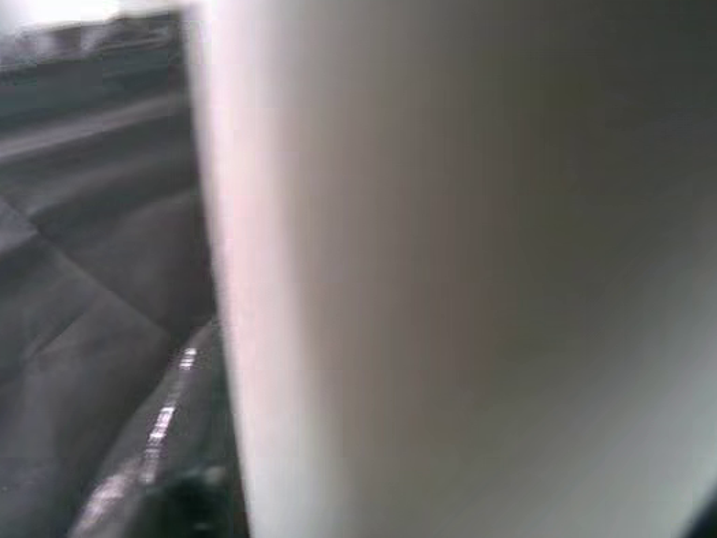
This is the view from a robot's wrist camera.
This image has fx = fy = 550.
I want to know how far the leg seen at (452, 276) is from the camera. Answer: Approx. 5 centimeters
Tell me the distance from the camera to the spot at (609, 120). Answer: Approx. 5 centimeters
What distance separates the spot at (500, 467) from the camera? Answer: Approx. 6 centimeters
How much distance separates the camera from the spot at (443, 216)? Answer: Approx. 5 centimeters
